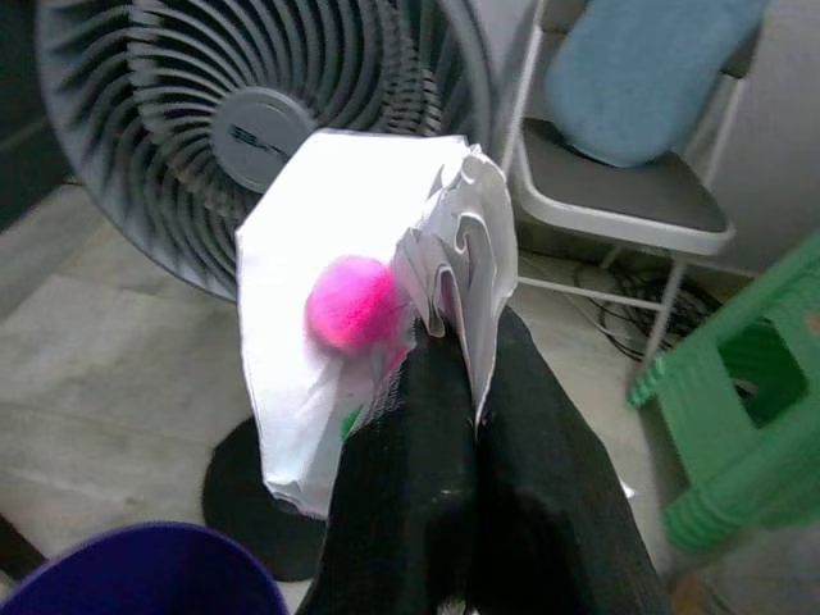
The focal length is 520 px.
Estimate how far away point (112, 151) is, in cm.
32.3
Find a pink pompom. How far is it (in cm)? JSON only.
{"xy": [351, 308], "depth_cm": 11.2}
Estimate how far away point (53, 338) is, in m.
0.955
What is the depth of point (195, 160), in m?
0.323
